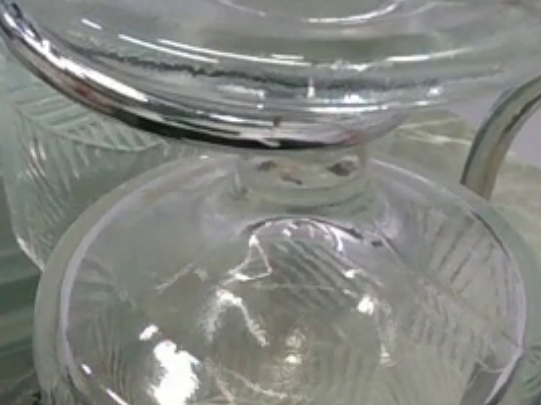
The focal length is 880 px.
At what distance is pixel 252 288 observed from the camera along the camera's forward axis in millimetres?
103

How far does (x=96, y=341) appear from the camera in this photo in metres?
0.103

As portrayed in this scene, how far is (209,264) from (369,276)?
0.062ft

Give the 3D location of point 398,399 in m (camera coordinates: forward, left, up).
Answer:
(0.097, -0.014, -0.022)

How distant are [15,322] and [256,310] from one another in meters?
0.395

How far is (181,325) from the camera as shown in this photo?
10.2 centimetres

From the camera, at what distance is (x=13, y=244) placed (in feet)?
1.429

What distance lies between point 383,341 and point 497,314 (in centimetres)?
1.5

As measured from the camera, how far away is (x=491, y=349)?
0.101 metres

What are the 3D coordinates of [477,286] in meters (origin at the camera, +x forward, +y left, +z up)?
(0.104, -0.025, -0.010)

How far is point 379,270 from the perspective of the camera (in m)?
0.102

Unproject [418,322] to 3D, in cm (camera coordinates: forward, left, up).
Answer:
(10.0, -1.7, -1.4)

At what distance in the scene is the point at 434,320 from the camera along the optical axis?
0.101 m

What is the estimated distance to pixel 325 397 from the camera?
0.097 metres

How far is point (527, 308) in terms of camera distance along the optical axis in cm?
10.4
